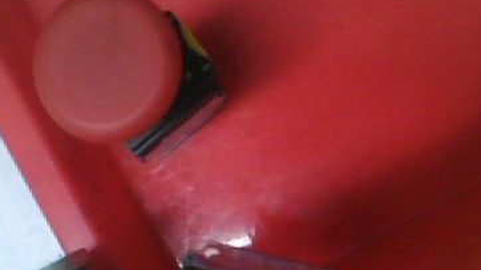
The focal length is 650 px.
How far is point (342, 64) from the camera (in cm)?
22.9
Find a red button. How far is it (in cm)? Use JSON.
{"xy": [109, 47], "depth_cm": 16.8}
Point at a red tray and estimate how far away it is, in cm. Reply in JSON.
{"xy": [421, 127], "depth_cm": 22.5}
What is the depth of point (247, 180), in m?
0.237
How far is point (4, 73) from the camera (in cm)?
22.2
